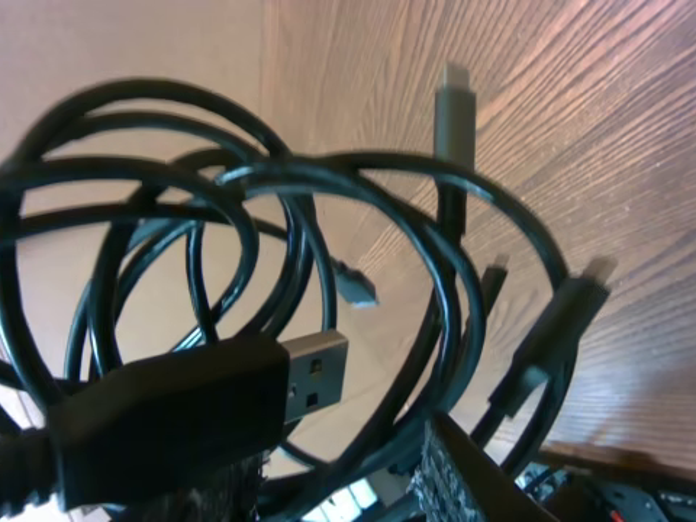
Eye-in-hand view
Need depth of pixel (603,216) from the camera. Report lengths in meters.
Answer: 0.353 m.
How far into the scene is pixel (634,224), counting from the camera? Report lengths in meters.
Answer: 0.334 m.
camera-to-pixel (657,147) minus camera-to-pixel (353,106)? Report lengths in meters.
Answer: -0.313 m.
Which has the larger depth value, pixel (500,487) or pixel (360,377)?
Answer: Pixel (360,377).
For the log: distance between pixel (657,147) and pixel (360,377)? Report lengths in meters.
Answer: 0.847 m.
